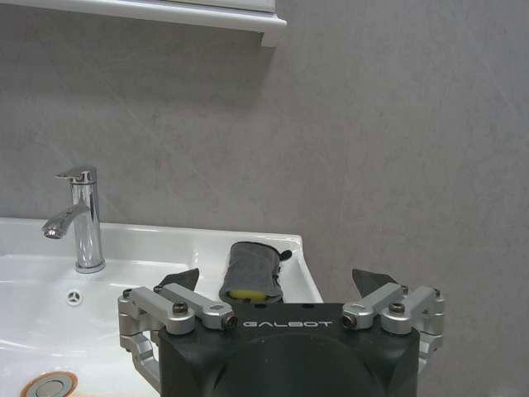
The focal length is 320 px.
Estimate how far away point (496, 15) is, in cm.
62.1
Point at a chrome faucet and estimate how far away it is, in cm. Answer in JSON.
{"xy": [83, 212], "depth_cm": 55.1}
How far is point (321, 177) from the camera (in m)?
0.671
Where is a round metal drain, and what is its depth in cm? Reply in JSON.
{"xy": [54, 384], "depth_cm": 49.3}
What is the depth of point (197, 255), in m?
0.639
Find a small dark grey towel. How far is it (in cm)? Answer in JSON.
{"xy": [254, 260], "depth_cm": 56.9}
